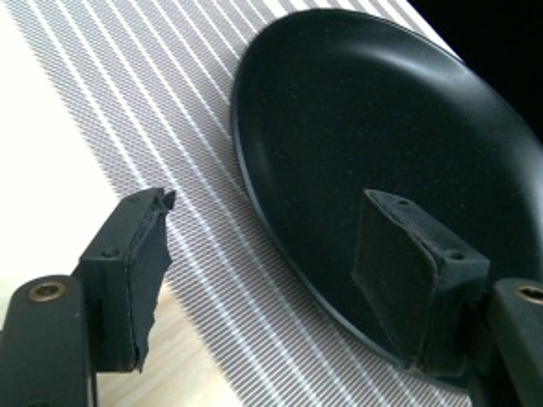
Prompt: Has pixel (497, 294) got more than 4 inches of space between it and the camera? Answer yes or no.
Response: no

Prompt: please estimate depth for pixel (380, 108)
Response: about 9.7 inches

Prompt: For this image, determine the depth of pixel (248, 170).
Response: about 6.5 inches

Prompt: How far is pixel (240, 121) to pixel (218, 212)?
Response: about 1.6 inches

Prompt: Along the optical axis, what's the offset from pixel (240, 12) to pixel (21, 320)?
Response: about -7.4 inches

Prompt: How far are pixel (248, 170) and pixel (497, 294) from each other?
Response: about 4.3 inches

